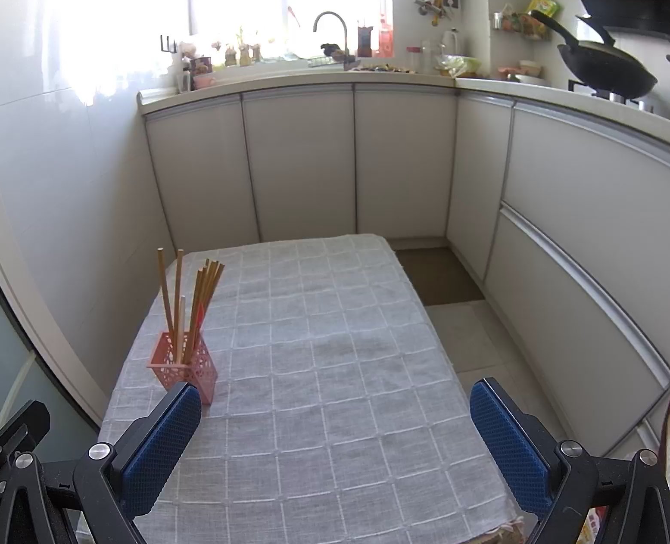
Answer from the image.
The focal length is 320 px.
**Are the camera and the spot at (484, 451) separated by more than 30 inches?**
No

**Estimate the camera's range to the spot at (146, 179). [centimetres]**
100.9 centimetres

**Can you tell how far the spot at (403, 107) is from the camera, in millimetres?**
1042 millimetres

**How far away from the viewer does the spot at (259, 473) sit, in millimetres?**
353 millimetres

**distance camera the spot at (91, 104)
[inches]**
24.8 inches

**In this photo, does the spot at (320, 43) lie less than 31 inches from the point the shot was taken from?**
No

